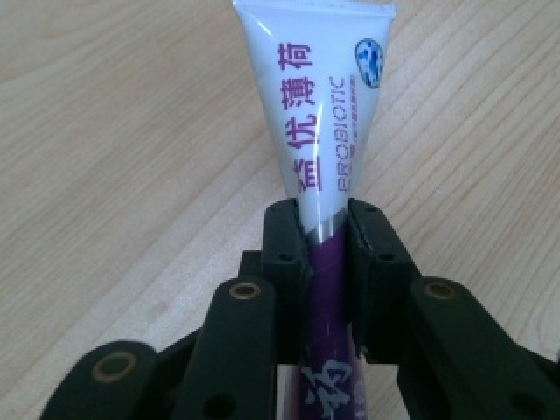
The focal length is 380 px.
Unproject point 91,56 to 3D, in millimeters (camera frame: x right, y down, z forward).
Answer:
(-82, -67, 165)

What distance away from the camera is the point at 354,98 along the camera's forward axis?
0.093m

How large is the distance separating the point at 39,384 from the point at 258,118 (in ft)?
0.436

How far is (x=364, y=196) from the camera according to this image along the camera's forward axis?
0.149 meters

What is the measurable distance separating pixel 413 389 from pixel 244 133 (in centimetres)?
11.5

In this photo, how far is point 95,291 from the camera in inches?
5.80

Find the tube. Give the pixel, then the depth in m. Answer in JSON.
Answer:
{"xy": [322, 112], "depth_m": 0.092}

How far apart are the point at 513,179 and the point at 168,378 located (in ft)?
0.475

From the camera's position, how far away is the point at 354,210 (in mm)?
98

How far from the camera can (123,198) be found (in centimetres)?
15.3

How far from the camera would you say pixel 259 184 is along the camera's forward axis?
0.500ft

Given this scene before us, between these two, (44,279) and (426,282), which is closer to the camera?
(426,282)

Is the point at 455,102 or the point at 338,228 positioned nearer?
the point at 338,228

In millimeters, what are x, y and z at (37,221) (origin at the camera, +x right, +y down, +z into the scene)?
(-98, 5, 153)

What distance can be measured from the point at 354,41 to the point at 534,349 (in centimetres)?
12.6

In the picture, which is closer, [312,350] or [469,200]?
[312,350]

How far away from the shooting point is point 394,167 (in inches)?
5.94

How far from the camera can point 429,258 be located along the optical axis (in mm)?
144
